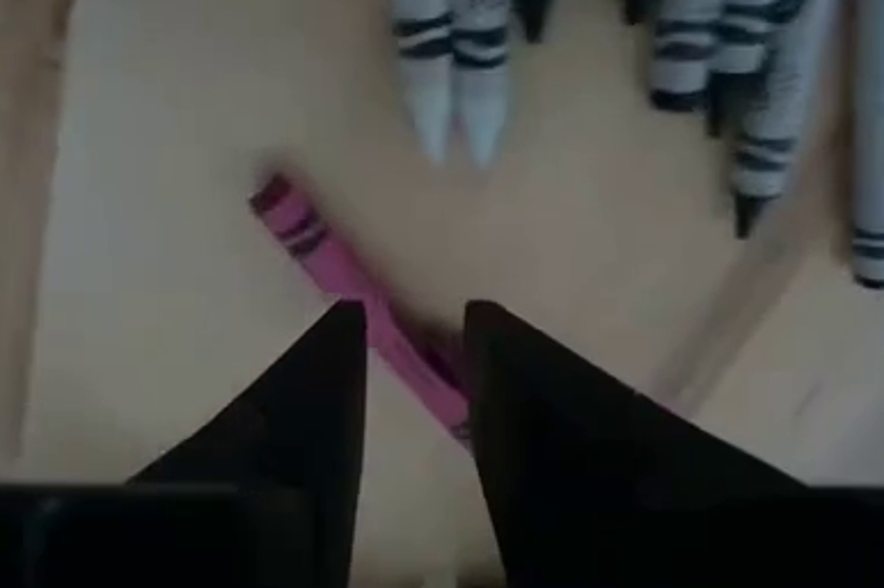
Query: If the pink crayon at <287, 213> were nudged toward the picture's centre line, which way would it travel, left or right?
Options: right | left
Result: right
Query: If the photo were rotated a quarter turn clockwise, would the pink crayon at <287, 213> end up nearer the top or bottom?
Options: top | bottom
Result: top
